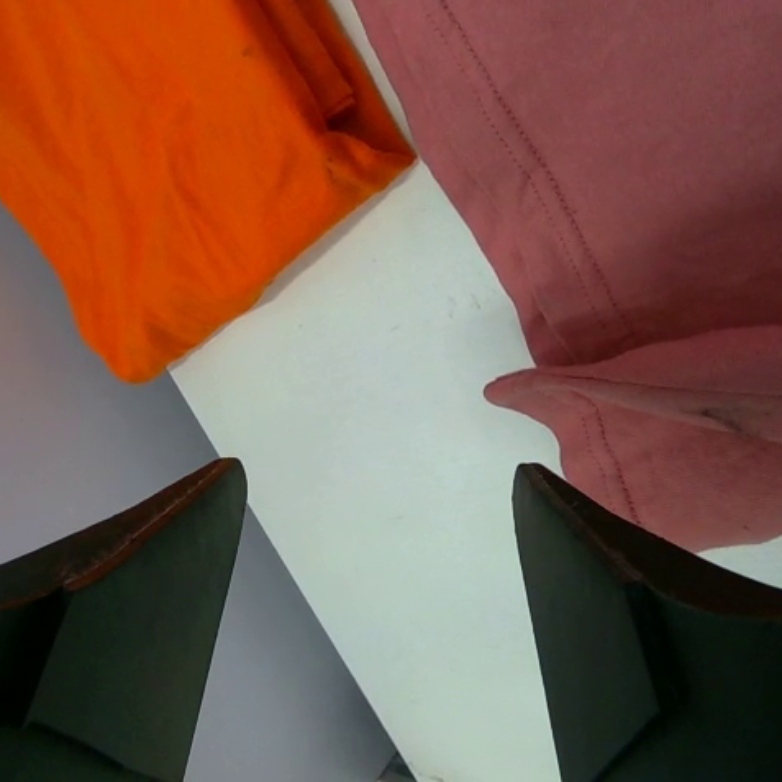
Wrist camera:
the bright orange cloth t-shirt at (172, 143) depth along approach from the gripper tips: 0.16 m.
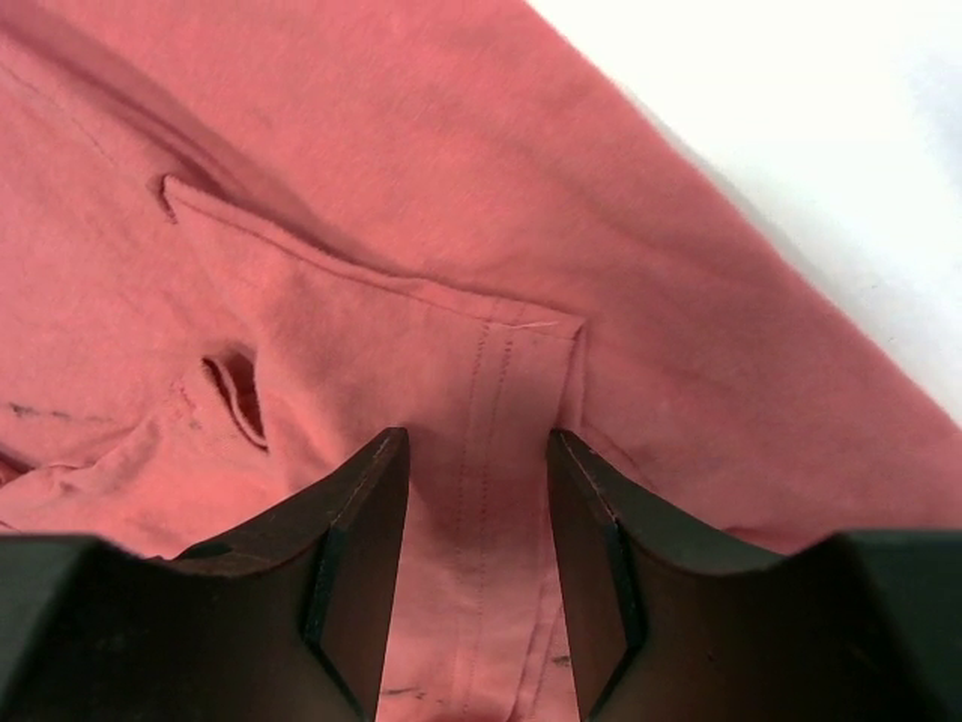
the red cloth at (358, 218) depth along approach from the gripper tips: 0.04 m.
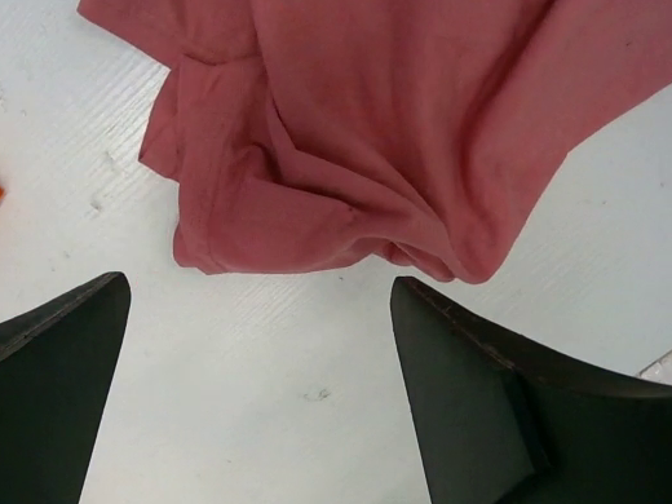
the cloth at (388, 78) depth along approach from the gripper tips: 0.12 m.
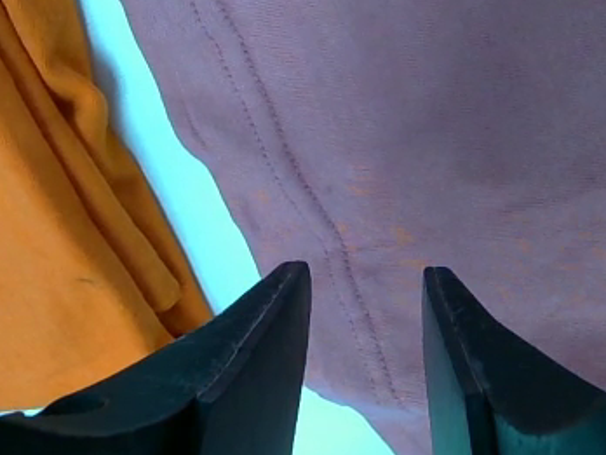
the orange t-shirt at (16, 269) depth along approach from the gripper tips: 0.02 m.
